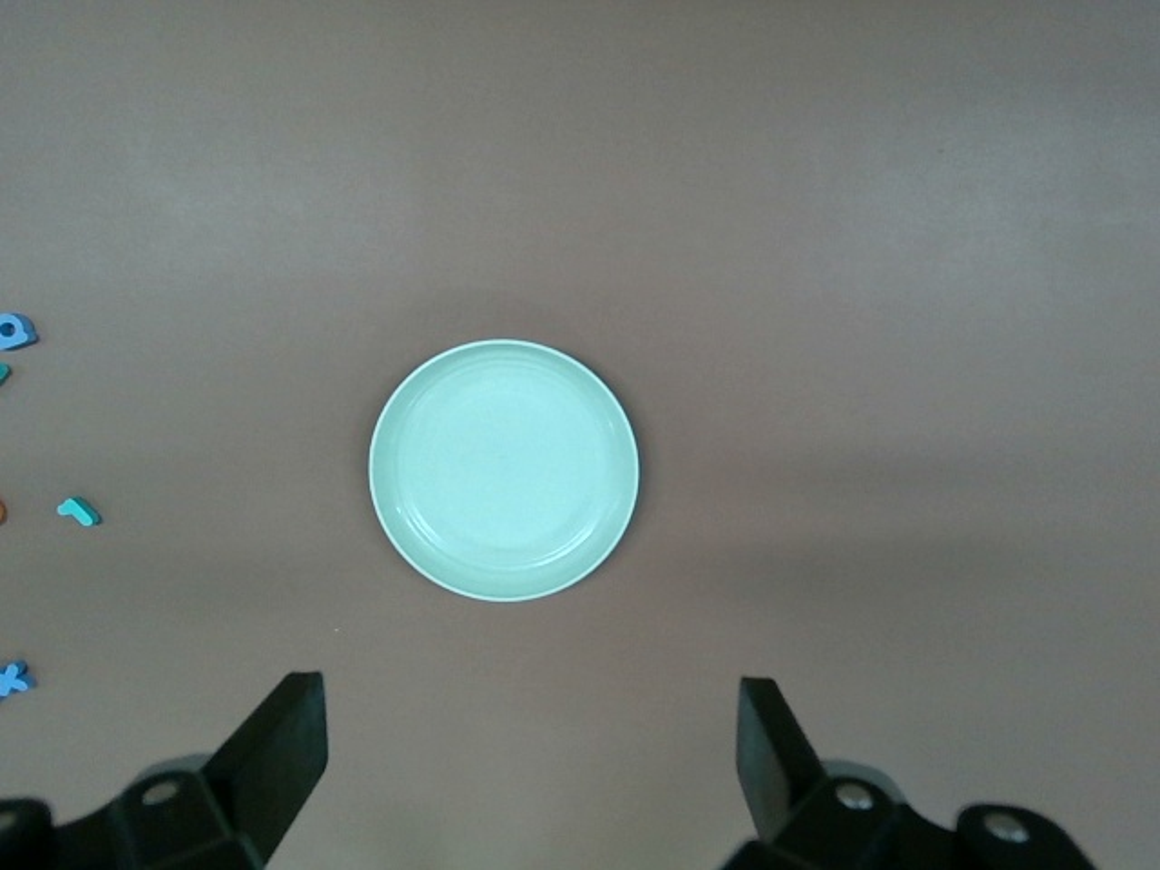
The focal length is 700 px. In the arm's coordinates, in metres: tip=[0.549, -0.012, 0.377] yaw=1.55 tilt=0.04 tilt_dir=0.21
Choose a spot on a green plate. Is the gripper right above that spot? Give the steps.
Green plate: at (502, 472)
Spot straight below the gripper: (560, 440)
Gap right in the picture: about -0.045 m
Gap up in the picture: about -0.024 m
Picture right, in the arm's axes = (cos(yaw), sin(yaw)) = (cos(1.55), sin(1.55)) = (0.021, 1.000)
Picture up, in the arm's axes = (-sin(yaw), cos(yaw)) = (-1.000, 0.021)
Move = gap right * picture right + gap up * picture up = -0.045 * (0.021, 1.000) + (-0.024) * (-1.000, 0.021) = (0.023, -0.046) m
New position = tip + move = (0.549, -0.012) + (0.023, -0.046) = (0.572, -0.058) m
Length of the move = sqrt(0.023^2 + (-0.046)^2) = 0.051 m
Lined up (within 0.02 m)? 0.051 >= 0.02, so no
